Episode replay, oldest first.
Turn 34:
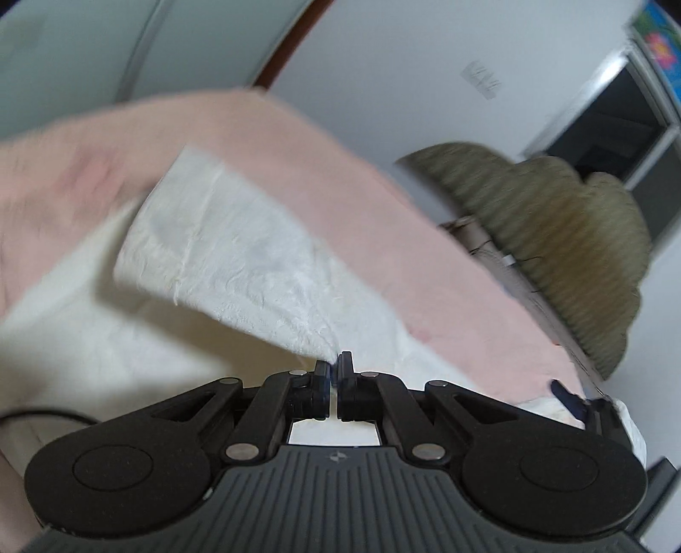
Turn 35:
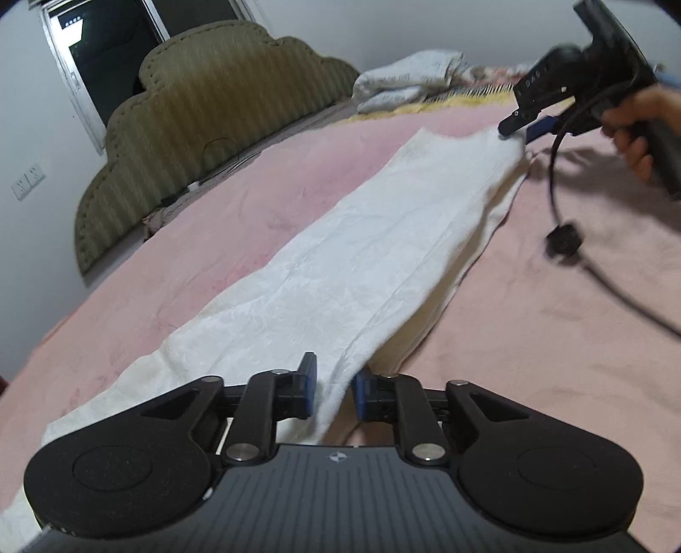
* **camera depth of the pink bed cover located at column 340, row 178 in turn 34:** 51.8 centimetres
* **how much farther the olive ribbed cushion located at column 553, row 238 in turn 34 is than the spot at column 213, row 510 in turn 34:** 128.3 centimetres
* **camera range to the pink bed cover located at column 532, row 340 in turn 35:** 14.8 centimetres
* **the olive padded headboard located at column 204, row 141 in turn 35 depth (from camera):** 137.2 centimetres
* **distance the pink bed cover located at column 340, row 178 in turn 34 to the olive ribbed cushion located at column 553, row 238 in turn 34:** 135.6 centimetres
